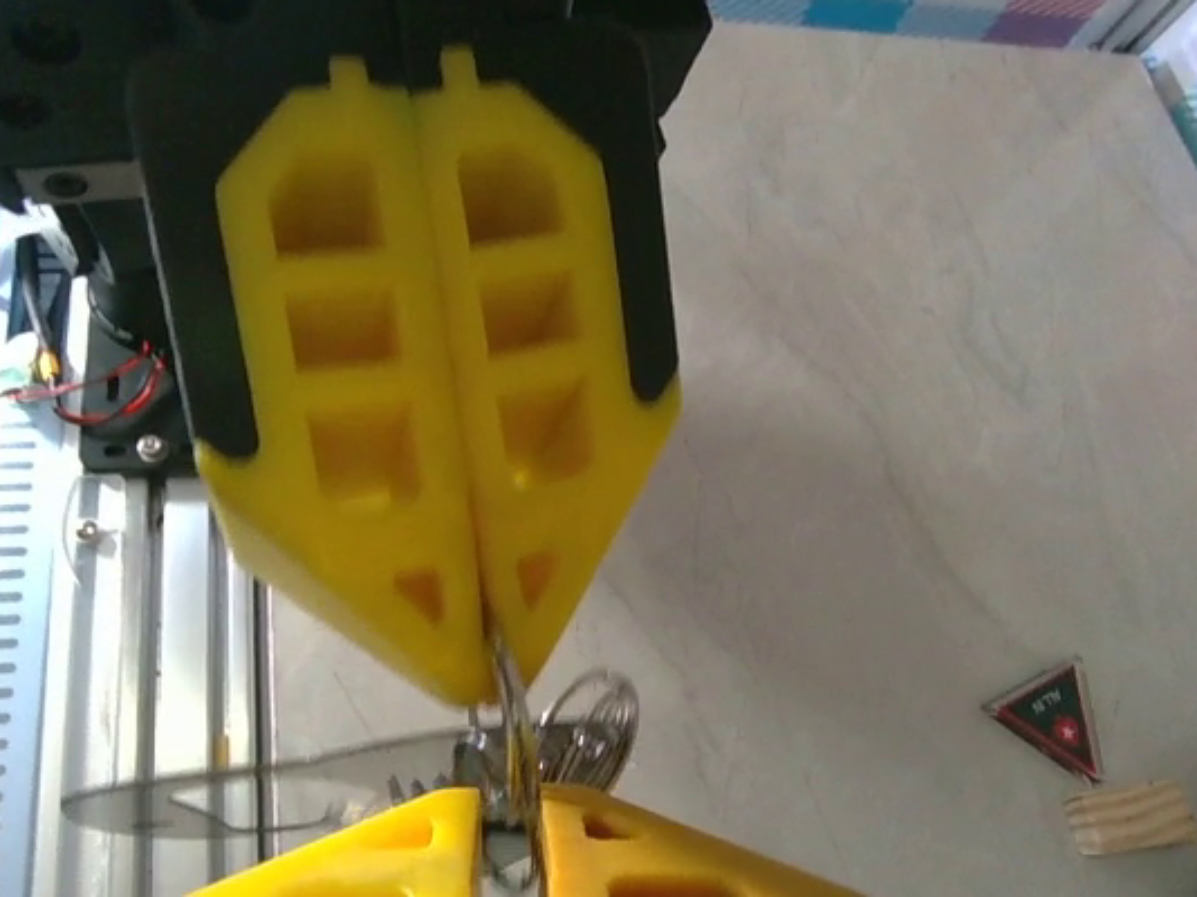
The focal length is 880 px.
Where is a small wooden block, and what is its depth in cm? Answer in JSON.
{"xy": [1133, 817], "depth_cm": 44.0}
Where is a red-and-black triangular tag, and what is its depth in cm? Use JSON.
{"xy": [1047, 718], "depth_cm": 46.1}
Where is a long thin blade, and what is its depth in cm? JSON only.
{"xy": [236, 785], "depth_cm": 38.5}
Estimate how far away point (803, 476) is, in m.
0.501
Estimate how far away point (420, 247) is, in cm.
8.6
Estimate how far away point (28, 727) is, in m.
0.379
